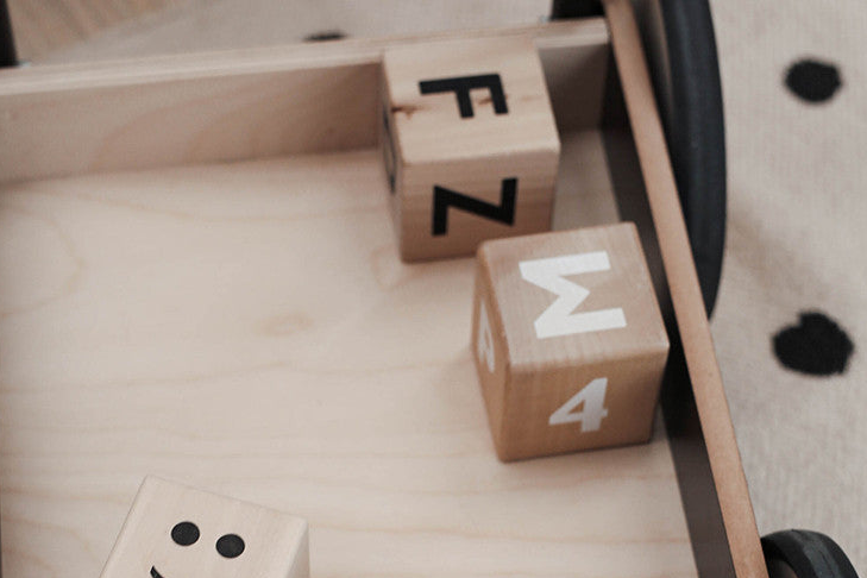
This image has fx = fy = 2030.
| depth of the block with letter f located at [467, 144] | 85.8 centimetres |
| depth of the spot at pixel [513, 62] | 88.7 centimetres |
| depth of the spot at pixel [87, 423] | 85.6 centimetres |
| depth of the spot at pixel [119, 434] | 85.3 centimetres |
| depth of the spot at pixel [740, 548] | 77.0 centimetres |
